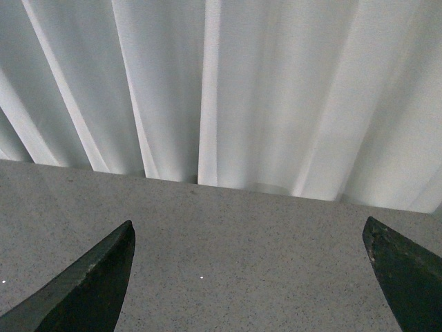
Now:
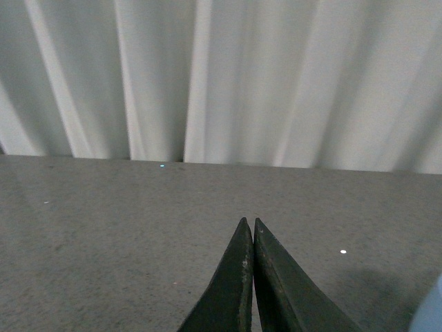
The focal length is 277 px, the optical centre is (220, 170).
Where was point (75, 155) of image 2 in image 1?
[93, 169]
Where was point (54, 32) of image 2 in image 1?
[61, 59]
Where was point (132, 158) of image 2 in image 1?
[146, 177]
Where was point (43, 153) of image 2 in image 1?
[65, 165]
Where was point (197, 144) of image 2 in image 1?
[210, 168]
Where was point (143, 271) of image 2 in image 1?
[134, 318]
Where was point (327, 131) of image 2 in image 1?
[357, 164]
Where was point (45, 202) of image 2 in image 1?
[59, 222]
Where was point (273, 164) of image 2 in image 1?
[292, 194]
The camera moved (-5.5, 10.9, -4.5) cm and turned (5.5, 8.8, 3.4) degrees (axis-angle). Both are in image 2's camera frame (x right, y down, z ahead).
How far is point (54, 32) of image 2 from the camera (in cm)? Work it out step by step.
Match in image 1: (61, 59)
Lens distortion: small
Corrected for the turn = (61, 59) rotated by (-5.5, -8.8, -3.4) degrees = (-1, 90)
Parallax in y = 90 − 32 = 58 px
Pixels from centre = 90 − 170 = -80 px
Depth = (focal length × move down − pixels from centre × move ahead) / parallax = (277 × 10.9 − (-80) × (-4.5)) / 58 = (3019.3 − 360) / 58 = 2659.3 / 58 = 45.9 cm
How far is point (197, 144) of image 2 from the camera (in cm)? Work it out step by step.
Match in image 1: (210, 168)
Lens distortion: small
Corrected for the turn = (210, 168) rotated by (-5.5, -8.8, -3.4) degrees = (167, 197)
Parallax in y = 197 − 144 = 53 px
Pixels from centre = 197 − 170 = 27 px
Depth = (focal length × move down − pixels from centre × move ahead) / parallax = (277 × 10.9 − 27 × (-4.5)) / 53 = (3019.3 − (-121.5)) / 53 = 3140.8 / 53 = 59.3 cm
